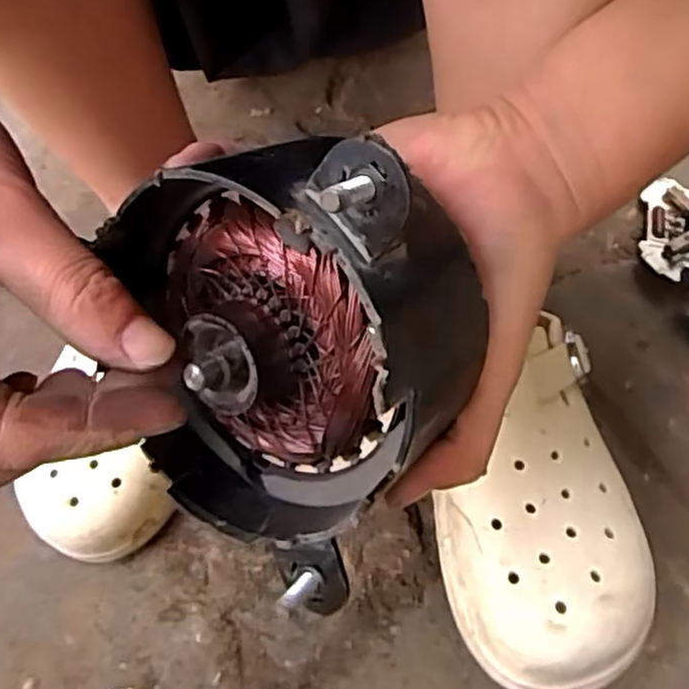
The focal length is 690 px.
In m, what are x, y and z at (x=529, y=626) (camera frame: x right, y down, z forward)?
(0.083, 0.121, 0.334)

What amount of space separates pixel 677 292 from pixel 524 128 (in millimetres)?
297

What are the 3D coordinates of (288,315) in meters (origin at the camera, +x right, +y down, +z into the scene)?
(-0.015, -0.010, 0.197)

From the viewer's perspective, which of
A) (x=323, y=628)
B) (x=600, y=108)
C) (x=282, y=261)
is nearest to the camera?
(x=282, y=261)

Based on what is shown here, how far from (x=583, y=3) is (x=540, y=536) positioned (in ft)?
0.799

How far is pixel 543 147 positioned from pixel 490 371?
75mm

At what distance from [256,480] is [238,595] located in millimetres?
232

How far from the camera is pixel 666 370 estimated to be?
1.505 ft

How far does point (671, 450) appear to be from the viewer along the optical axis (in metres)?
0.445

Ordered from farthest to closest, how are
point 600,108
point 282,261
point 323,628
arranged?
point 323,628
point 600,108
point 282,261

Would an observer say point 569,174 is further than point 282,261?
Yes

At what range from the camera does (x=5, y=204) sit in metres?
0.175

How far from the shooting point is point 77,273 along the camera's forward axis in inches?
7.09

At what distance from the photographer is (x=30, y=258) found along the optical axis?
0.177 m

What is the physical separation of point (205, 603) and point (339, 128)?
34.7cm

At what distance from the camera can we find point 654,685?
1.367ft

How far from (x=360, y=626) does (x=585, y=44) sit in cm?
34.2

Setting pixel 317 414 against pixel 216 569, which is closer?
pixel 317 414

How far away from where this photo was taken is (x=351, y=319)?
0.608 ft

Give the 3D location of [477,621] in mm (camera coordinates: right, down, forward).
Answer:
(65, 127, 359)

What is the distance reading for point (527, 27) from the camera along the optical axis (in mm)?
234

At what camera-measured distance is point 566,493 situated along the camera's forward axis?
0.359 metres
